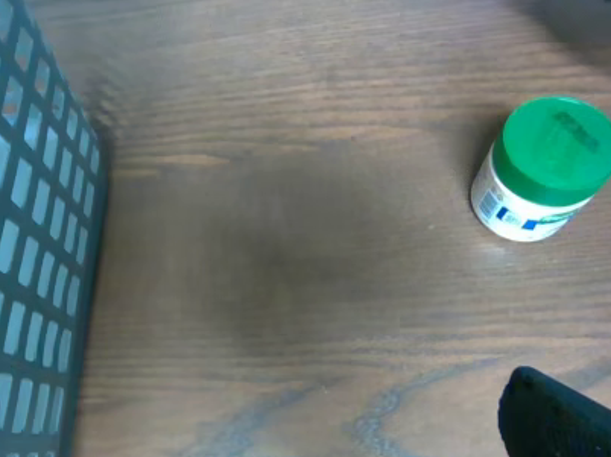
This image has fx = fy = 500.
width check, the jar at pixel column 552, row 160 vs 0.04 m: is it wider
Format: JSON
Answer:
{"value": true}
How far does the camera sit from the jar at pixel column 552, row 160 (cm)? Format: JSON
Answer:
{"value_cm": 28.8}
